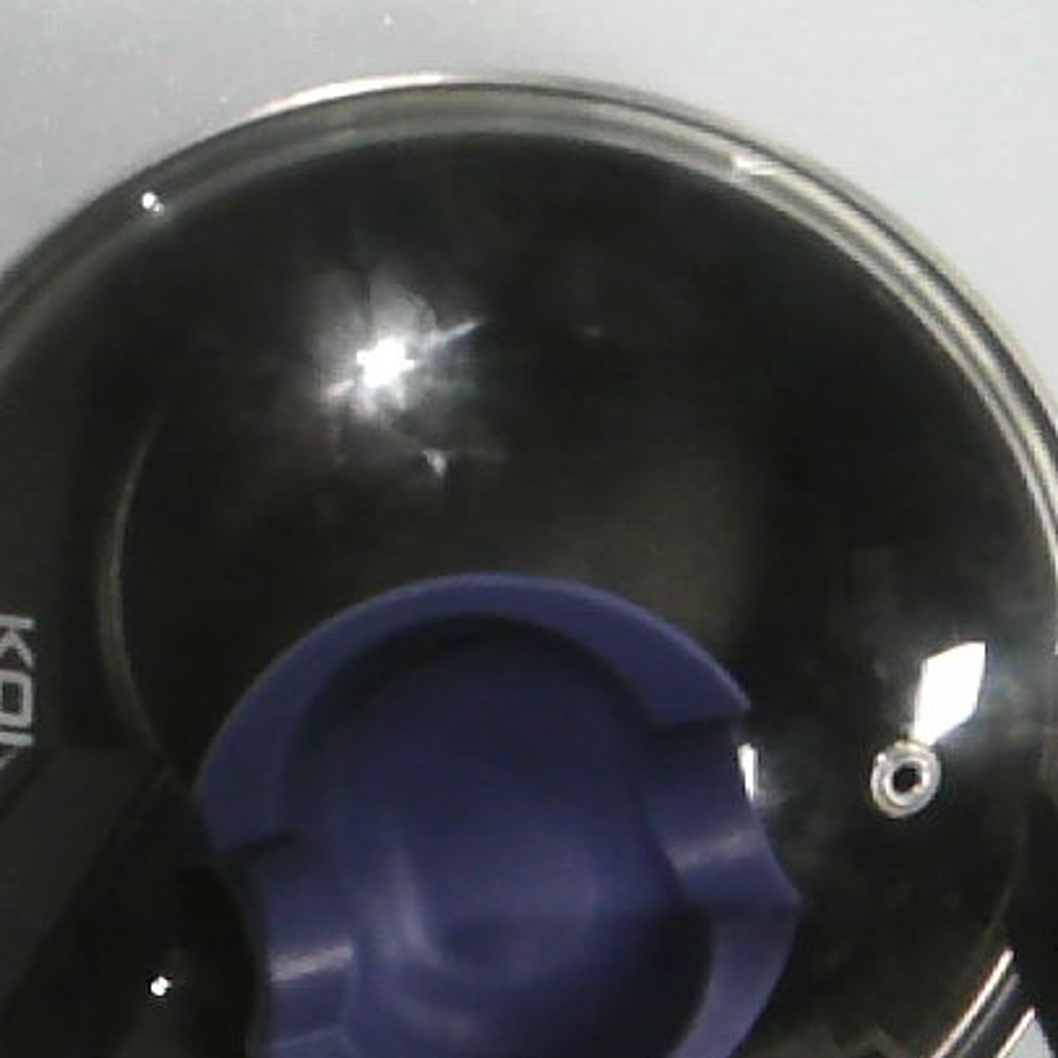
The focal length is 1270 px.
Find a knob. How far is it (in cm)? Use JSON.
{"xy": [486, 866], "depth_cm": 12.8}
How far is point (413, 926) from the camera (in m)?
0.128
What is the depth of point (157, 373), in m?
0.167
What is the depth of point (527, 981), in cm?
13.0
